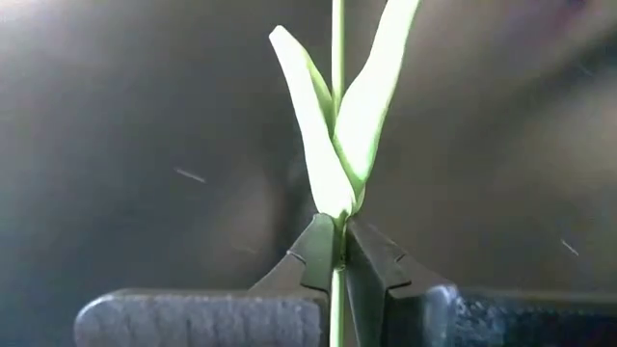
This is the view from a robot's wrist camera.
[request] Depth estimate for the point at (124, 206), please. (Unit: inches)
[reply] Looking through the camera, the point at (124, 206) is about 6.2 inches away.
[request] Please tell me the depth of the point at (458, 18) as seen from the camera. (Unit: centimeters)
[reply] The point at (458, 18) sits 23.0 centimeters from the camera.
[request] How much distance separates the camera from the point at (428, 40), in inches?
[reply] The point at (428, 40) is at a depth of 8.6 inches.
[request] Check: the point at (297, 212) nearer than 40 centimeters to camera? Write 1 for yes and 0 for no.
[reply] 1
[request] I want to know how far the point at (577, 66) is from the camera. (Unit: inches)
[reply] The distance from the camera to the point at (577, 66) is 9.6 inches.
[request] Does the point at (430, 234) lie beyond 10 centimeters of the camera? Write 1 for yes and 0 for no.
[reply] 1
